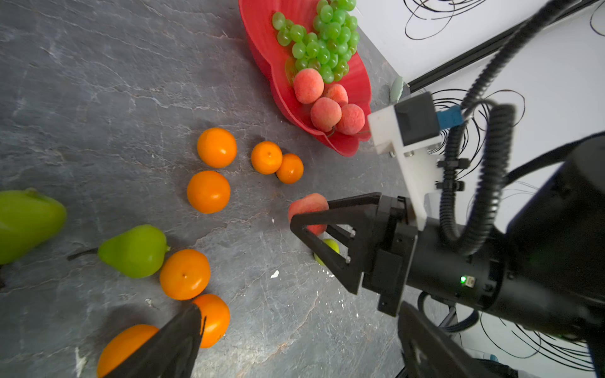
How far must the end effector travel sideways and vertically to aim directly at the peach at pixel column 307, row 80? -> 10 millimetres right / 84 millimetres up
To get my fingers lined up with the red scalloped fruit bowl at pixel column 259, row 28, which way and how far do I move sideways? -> 49 millimetres left
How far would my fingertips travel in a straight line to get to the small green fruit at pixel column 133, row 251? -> 106 millimetres
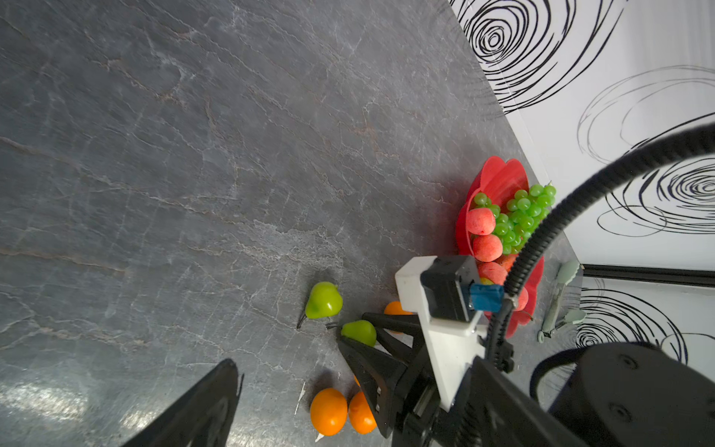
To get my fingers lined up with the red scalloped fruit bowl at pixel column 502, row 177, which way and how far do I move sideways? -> 249 millimetres right
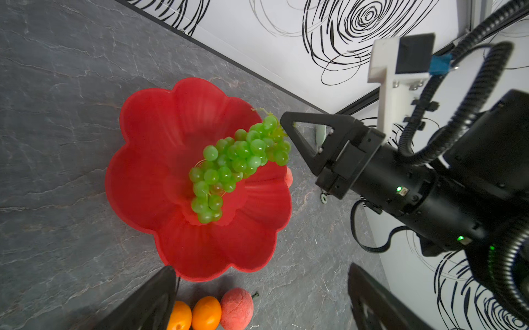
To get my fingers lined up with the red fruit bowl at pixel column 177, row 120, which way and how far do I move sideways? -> 117 millimetres left
